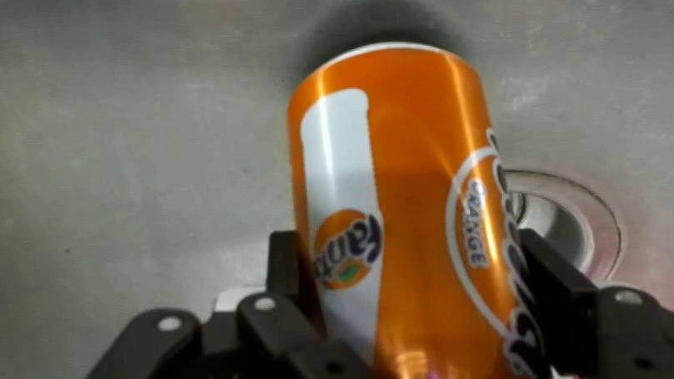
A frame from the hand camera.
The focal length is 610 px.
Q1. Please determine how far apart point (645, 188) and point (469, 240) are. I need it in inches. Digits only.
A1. 4.8

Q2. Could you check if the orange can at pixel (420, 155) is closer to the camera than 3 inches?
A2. nope

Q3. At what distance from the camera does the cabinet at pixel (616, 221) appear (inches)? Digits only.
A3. not in this picture

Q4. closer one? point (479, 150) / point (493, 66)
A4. point (479, 150)

